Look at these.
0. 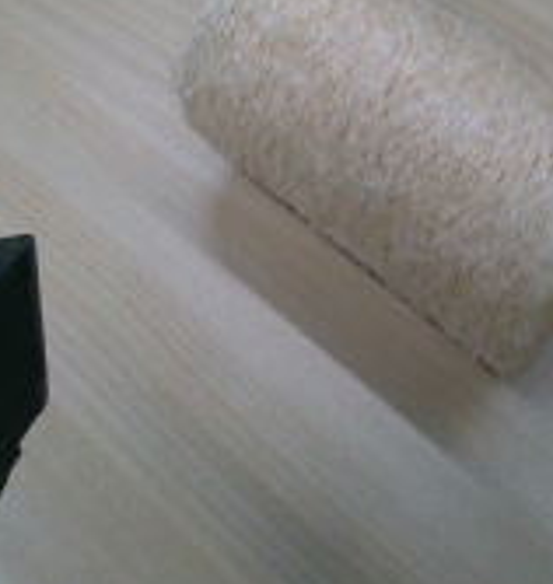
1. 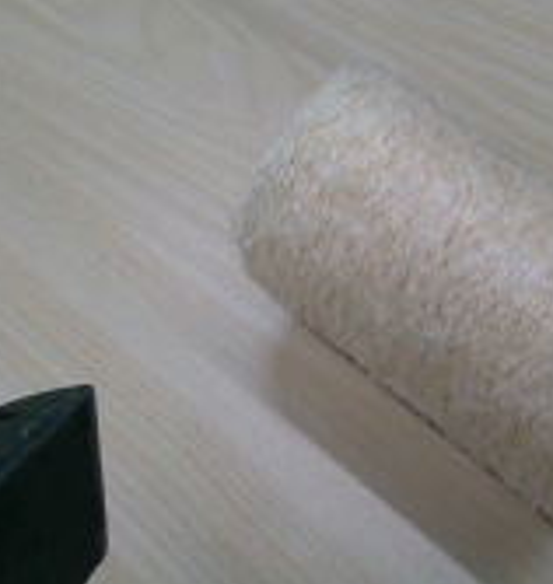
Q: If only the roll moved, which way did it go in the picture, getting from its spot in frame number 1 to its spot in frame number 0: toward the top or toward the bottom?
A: toward the top
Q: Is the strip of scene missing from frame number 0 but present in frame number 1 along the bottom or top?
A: top
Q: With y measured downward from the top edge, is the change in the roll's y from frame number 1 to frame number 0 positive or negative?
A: negative
